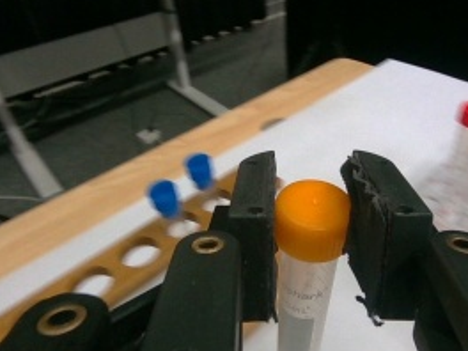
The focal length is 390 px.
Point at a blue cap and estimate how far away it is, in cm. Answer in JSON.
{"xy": [162, 194], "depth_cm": 21.5}
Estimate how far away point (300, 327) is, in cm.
11.3
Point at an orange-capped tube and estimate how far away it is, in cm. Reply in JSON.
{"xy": [311, 213], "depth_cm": 8.6}
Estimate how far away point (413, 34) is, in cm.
121.2
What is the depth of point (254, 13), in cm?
255.8
